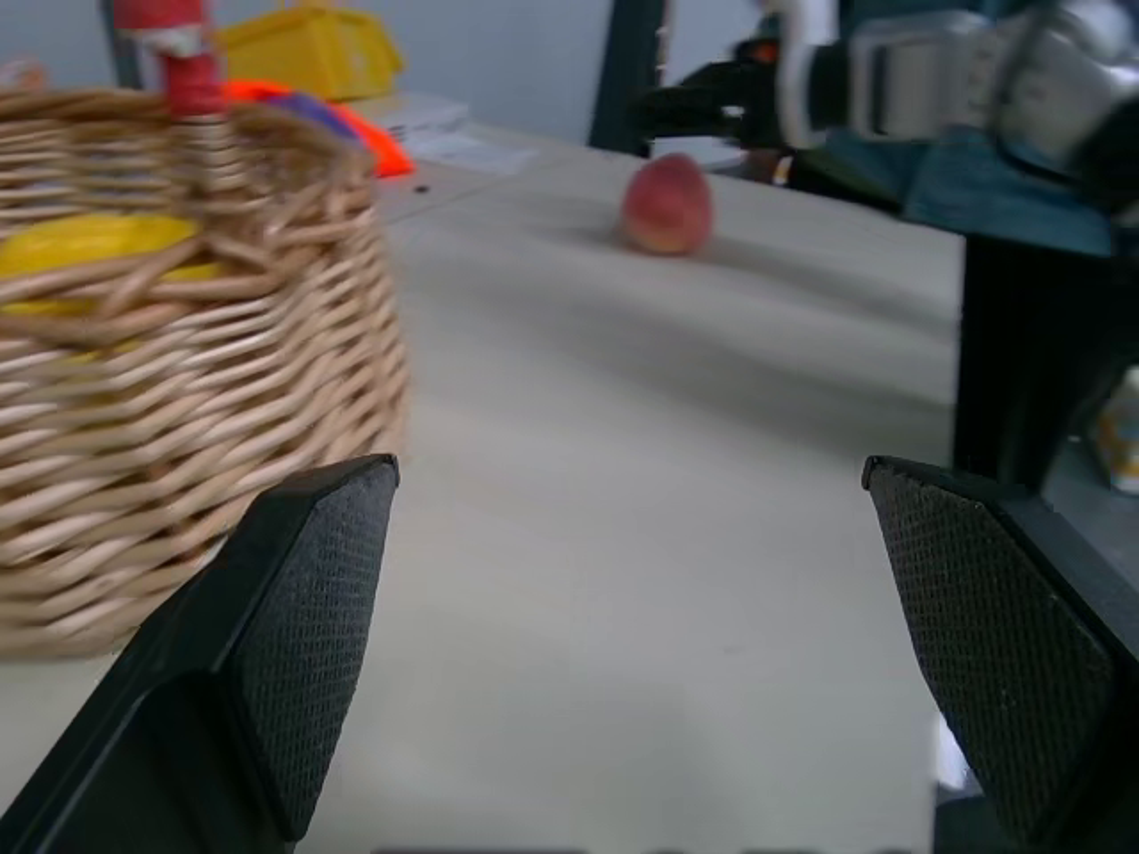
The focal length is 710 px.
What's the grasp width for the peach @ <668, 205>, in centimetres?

It measures about 6.4 centimetres.

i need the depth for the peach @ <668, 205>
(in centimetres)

It's roughly 48.7 centimetres from the lens.

